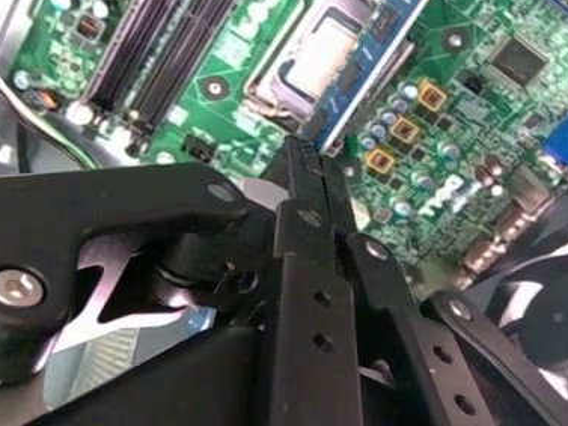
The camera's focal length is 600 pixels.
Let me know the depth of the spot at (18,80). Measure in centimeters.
approximately 25.9 cm

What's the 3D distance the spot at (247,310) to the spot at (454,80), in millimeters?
approximately 198 mm

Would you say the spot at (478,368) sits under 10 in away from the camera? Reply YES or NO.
YES

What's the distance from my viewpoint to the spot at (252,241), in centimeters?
approximately 11.9 cm

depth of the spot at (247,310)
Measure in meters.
approximately 0.106 m

